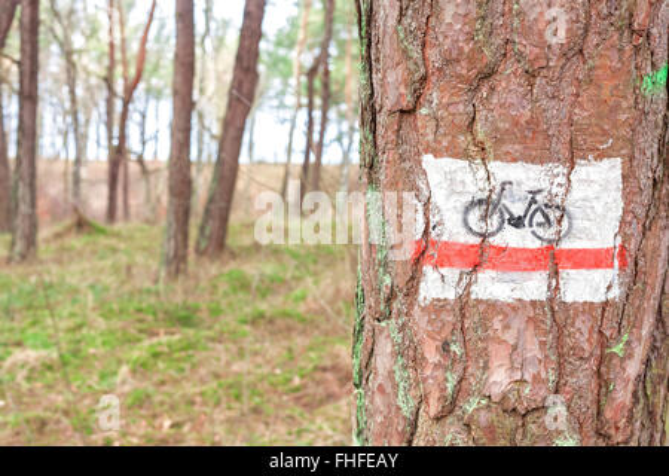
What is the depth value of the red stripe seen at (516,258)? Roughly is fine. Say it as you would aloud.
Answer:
Seven hundred thirty-eight millimetres
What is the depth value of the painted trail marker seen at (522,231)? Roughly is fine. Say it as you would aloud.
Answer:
Seven hundred thirty-six millimetres
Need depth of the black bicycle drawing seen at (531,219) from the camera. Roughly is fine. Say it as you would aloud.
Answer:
Seven hundred thirty-four millimetres
